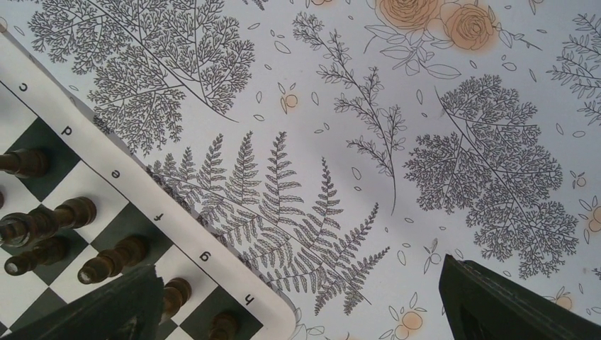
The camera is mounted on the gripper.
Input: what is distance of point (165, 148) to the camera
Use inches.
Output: 7.2 in
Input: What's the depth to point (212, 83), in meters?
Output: 0.181 m
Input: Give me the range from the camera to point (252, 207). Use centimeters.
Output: 18.5 cm
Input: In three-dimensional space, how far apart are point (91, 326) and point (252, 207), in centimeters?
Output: 12.1 cm
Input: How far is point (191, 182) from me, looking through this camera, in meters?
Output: 0.184 m
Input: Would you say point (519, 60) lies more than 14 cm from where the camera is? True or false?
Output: true
